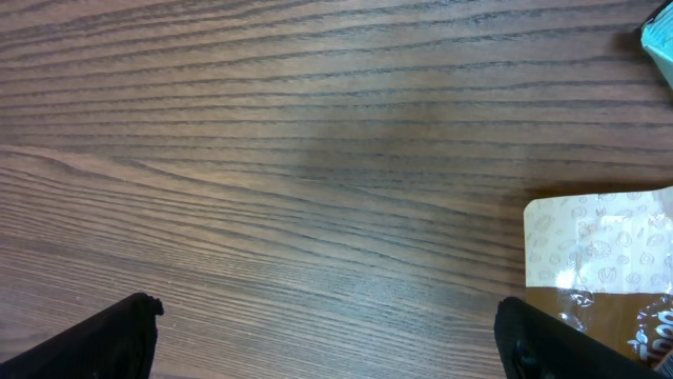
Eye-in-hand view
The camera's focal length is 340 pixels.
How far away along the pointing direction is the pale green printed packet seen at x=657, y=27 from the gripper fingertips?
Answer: 6.9 cm
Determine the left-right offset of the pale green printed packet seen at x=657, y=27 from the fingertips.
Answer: right: 12.0 cm
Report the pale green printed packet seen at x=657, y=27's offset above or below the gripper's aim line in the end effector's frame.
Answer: up: 7.3 cm
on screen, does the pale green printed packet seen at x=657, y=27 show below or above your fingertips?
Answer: above
